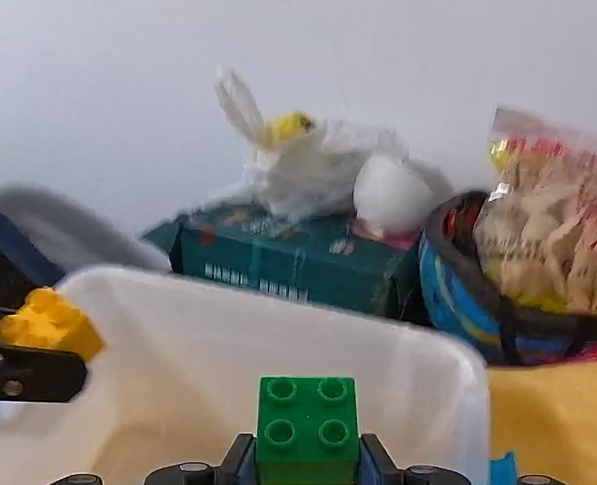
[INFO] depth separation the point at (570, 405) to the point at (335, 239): 226 millimetres.
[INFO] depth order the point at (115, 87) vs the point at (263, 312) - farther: The point at (115, 87).
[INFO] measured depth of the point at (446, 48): 569 millimetres.
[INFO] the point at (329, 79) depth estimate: 647 millimetres.
